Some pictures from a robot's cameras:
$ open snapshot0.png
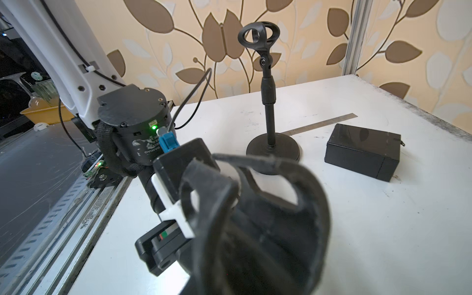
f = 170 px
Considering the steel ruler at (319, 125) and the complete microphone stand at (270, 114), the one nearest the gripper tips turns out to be the complete microphone stand.
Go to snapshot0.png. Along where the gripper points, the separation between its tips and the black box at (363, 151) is 17.5 centimetres.
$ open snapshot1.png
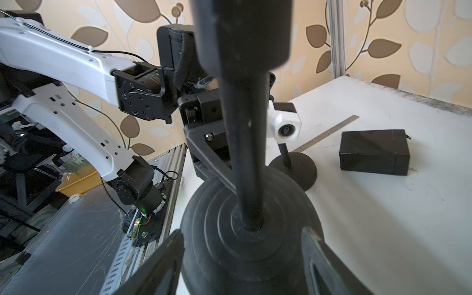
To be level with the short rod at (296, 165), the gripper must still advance 25.9 centimetres.
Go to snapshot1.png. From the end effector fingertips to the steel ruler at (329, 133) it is 42.7 centimetres.
